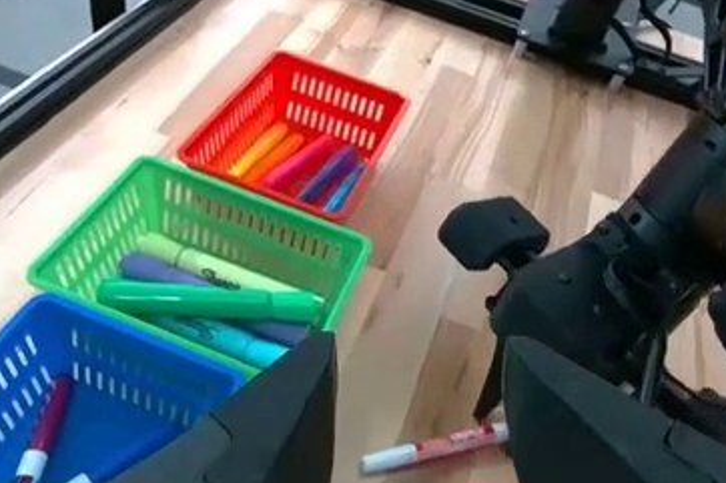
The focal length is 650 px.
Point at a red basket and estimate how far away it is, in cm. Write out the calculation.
Location: (303, 97)
Endpoints: (224, 103), (376, 162)
Size in pixels = sqrt((376 - 224)^2 + (162 - 103)^2) = 163 px
Physical size ≈ 12.8 cm
Distance from the camera = focal length * physical size / size in pixels = 650 * 12.8 / 163 = 51.0 cm
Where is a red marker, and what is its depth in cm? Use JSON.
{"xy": [33, 463], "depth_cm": 29.5}
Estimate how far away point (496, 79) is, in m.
0.648
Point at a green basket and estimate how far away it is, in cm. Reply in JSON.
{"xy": [171, 201], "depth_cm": 40.4}
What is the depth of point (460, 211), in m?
0.368
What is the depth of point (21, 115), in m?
0.456
